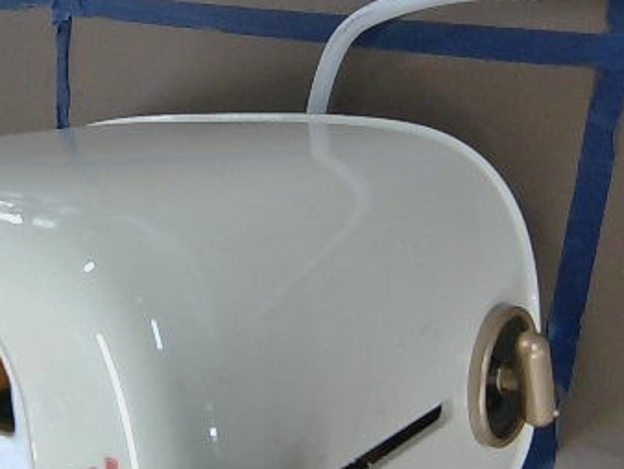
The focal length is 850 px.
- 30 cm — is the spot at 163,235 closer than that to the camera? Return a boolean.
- True
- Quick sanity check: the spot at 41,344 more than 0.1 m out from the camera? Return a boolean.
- True
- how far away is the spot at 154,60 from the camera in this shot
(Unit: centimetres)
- 35.2 cm
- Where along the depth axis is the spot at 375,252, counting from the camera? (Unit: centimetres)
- 20.0 cm
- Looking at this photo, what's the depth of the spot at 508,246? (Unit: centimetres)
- 24.6 cm
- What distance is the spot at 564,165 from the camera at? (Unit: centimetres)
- 26.1 cm
